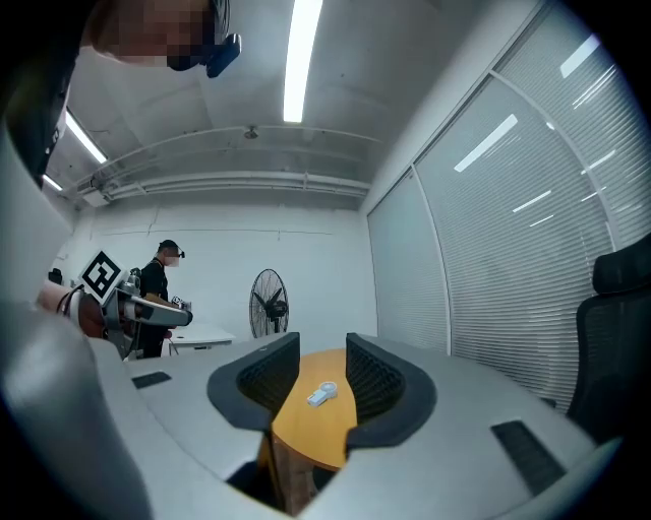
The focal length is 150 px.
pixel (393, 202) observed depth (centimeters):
174.2
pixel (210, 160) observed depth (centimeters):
230.6
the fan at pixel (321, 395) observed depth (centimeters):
46.6
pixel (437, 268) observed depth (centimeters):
110.3
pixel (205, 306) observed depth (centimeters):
187.8
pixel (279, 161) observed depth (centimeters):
253.7
